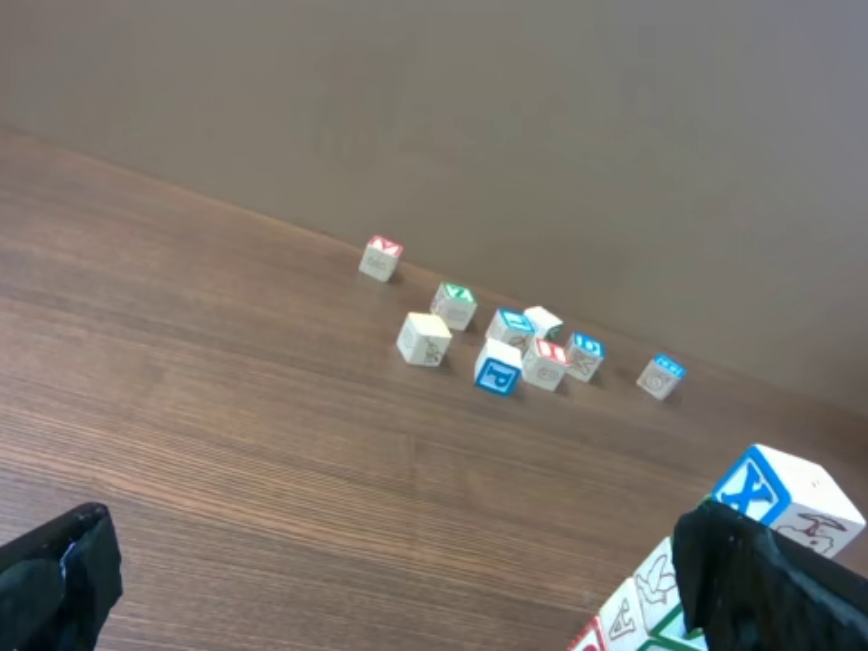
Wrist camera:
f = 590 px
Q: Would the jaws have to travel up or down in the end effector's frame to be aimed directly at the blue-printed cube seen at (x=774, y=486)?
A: down
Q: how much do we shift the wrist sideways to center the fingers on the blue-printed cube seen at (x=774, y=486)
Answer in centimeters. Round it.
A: 13 cm to the right
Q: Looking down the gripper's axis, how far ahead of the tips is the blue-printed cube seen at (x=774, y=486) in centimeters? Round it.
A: 9 cm
